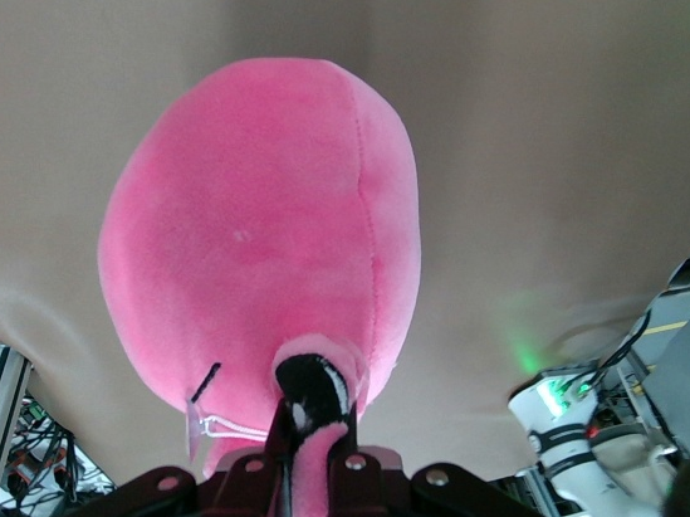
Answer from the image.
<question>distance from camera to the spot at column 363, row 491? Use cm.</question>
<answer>Depth: 10.6 centimetres.</answer>
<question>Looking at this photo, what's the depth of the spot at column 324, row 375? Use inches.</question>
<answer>Roughly 6.0 inches from the viewpoint.</answer>
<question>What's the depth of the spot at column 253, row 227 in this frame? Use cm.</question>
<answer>Somewhere near 18.6 centimetres.</answer>
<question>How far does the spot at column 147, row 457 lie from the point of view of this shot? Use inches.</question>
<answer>Depth: 40.1 inches.</answer>
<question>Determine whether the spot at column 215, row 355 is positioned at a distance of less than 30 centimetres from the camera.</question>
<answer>Yes</answer>
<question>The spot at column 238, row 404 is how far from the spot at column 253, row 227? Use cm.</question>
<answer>Roughly 6.5 centimetres in a straight line.</answer>
